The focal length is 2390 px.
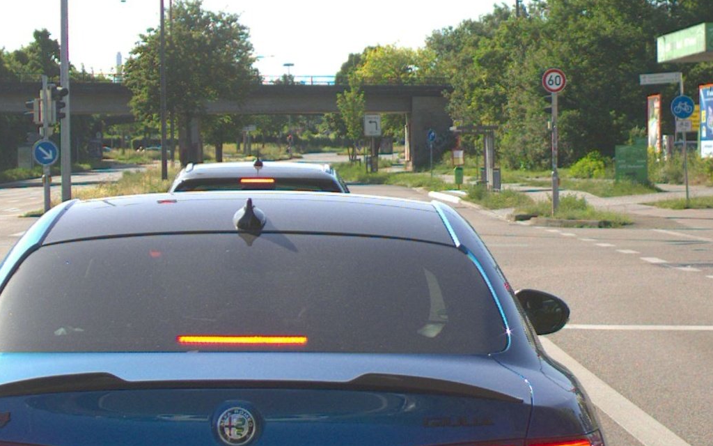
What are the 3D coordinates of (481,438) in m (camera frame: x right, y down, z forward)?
(0.27, 0.46, 5.10)

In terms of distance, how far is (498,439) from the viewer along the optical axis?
5.10 m

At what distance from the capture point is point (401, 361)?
5443mm

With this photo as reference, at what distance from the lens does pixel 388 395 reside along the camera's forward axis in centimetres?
522

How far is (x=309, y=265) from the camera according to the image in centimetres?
556

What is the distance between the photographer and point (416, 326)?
18.3ft

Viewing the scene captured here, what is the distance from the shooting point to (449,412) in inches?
204

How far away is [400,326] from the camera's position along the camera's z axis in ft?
18.1

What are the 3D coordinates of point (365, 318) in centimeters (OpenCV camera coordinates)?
(2, 22, 553)

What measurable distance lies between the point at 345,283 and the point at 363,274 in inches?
4.4

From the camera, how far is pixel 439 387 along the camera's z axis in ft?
17.4

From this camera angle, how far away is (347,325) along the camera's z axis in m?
5.47

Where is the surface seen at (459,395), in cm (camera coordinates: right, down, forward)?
(22, 38, 525)
